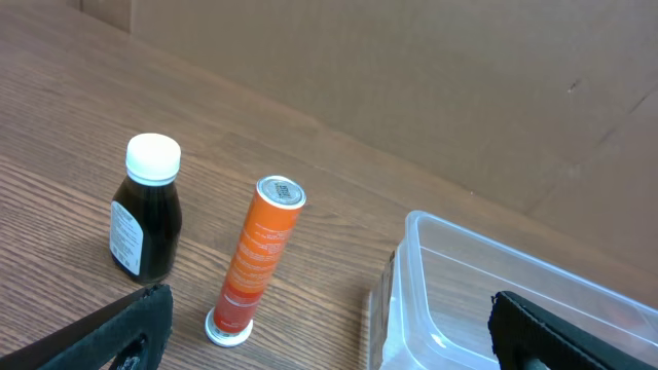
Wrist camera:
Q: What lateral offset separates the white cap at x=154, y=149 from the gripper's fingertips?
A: Left by 0.108 m.
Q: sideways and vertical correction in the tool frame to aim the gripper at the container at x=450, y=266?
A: Right by 0.106 m, down by 0.121 m.
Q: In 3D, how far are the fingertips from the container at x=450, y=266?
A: 0.229 m.
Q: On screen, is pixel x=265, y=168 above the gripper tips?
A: Yes.
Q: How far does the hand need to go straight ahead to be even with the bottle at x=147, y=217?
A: 0.113 m.
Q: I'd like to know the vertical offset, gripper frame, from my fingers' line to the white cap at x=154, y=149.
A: Up by 0.002 m.
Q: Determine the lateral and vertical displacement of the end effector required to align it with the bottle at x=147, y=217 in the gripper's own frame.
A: Left by 0.118 m, down by 0.041 m.
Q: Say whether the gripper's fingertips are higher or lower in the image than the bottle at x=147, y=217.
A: Lower.
